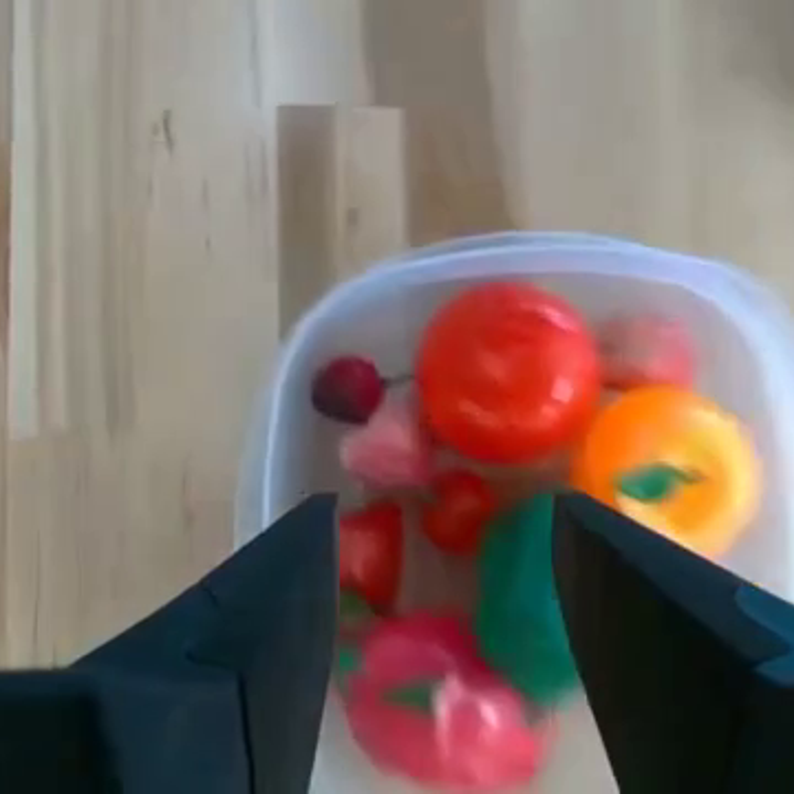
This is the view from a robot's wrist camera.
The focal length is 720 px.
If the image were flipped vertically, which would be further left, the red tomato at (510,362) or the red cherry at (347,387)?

the red cherry

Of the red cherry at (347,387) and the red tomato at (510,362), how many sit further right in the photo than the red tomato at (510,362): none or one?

none

